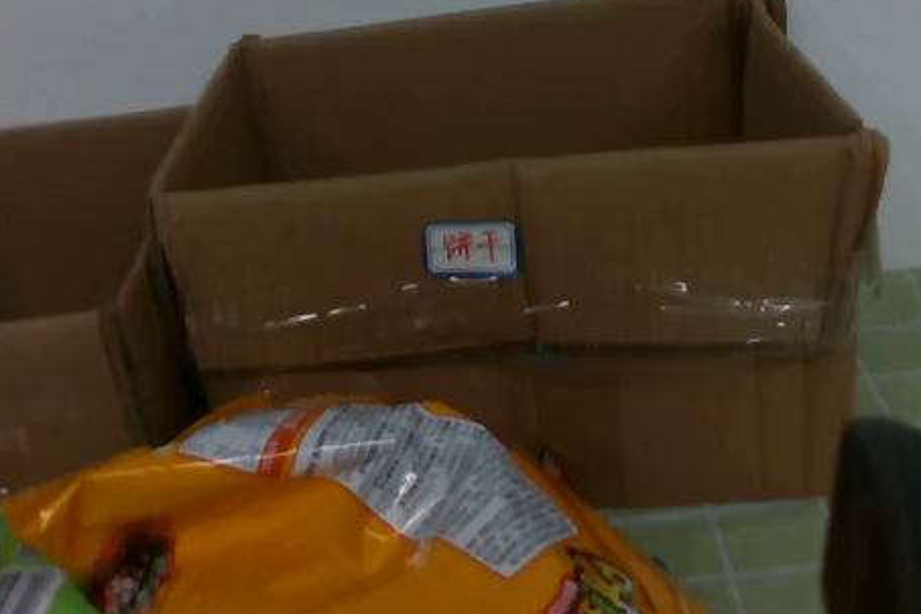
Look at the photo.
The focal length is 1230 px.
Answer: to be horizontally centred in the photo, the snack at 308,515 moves right.
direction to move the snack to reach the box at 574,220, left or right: right
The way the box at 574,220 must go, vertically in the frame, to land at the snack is down.
